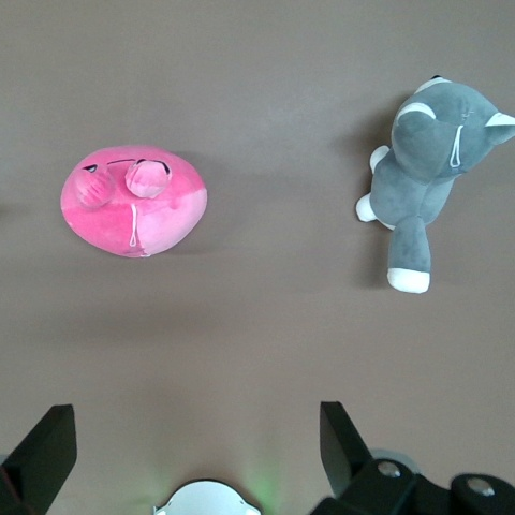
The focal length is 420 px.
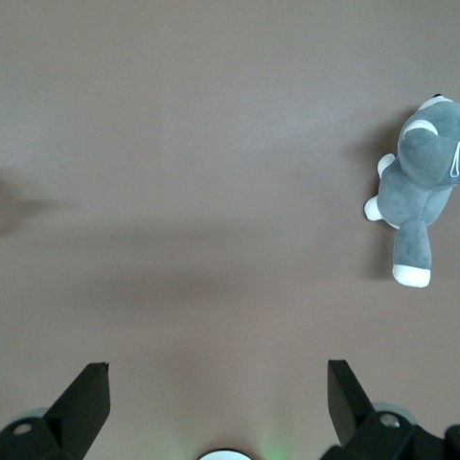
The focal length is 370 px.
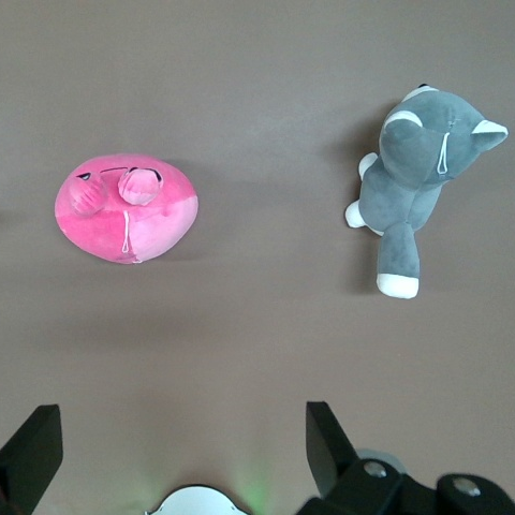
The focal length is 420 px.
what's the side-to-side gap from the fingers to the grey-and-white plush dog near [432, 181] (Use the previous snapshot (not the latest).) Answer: 10.7 inches right.
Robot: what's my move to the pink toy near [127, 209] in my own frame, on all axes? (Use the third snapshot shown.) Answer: 3.4 inches left / 3.1 inches up / 13.6 inches forward.
